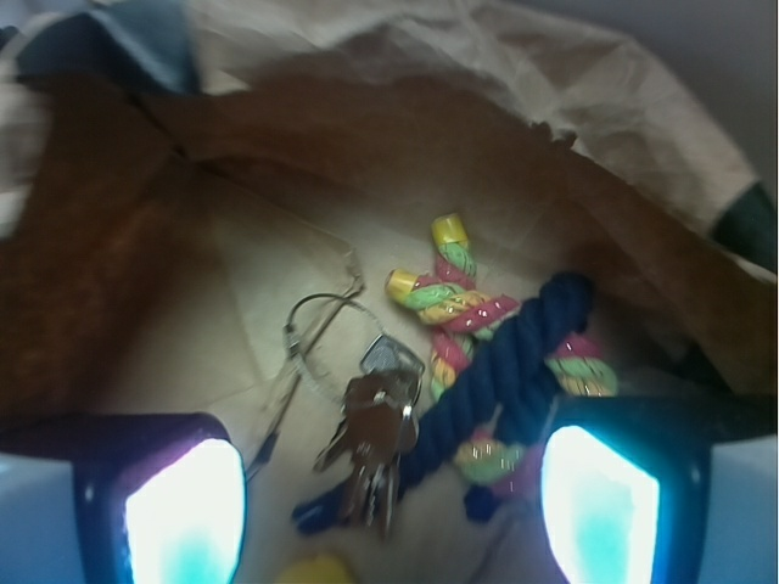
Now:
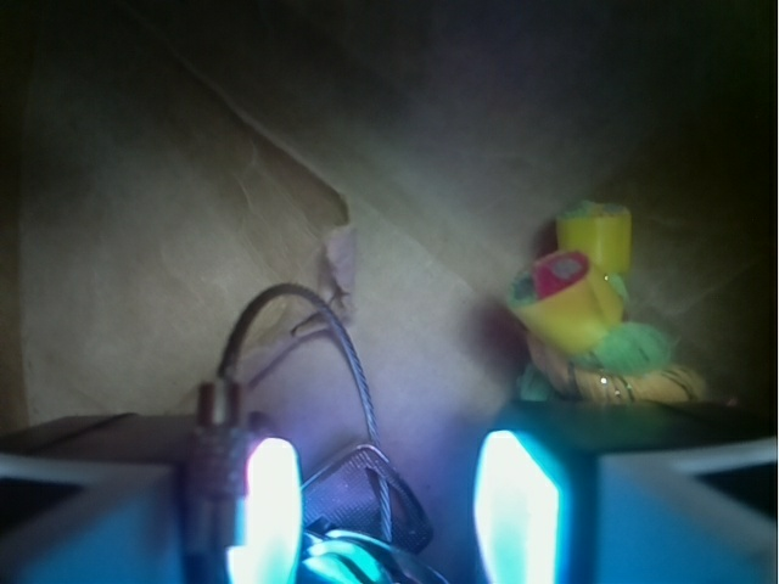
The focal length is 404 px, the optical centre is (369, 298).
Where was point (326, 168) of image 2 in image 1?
[339, 229]
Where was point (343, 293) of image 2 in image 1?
[359, 278]
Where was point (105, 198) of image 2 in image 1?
[259, 266]
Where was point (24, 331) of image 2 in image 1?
[243, 323]
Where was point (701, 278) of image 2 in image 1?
[516, 227]
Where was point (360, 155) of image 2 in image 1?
[352, 220]
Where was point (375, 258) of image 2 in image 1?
[369, 260]
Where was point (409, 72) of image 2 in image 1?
[361, 182]
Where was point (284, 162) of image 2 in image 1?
[322, 232]
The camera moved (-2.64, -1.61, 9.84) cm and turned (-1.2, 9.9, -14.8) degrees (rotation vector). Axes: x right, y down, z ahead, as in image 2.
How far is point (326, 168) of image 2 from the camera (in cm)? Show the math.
In image 1: (339, 229)
Lens distortion: small
Corrected for the turn = (339, 229) rotated by (1.2, -9.9, 14.8) degrees = (288, 204)
Parallax in x = 288 - 326 = -38 px
Pixels from centre = 288 - 369 = -81 px
Depth = (focal length · move right - pixels from centre · move ahead) / parallax = (404 · (-2.64) - (-81) · 9.84) / (-38) = (-1066.56 - (-797.04)) / (-38) = -269.52 / (-38) = 7.1 cm
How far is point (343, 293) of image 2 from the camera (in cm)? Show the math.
In image 1: (359, 278)
Lens distortion: small
Corrected for the turn = (359, 278) rotated by (1.2, -9.9, 14.8) degrees = (296, 258)
Parallax in x = 296 - 343 = -47 px
Pixels from centre = 296 - 369 = -73 px
Depth = (focal length · move right - pixels from centre · move ahead) / parallax = (404 · (-2.64) - (-73) · 9.84) / (-47) = (-1066.56 - (-718.32)) / (-47) = -348.24 / (-47) = 7.4 cm
